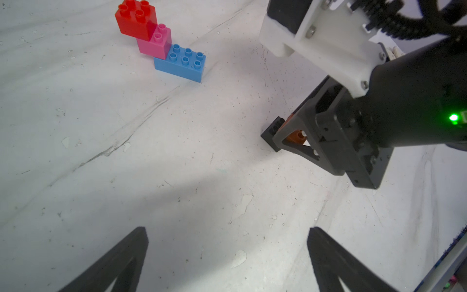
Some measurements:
Input: In gripper coordinates, how is the pink brick seen at 156,48 offset from the fingertips, in centimeters? Round it. Digits only. Use signs: + is right and up and forward.
Output: -9, 10, 16
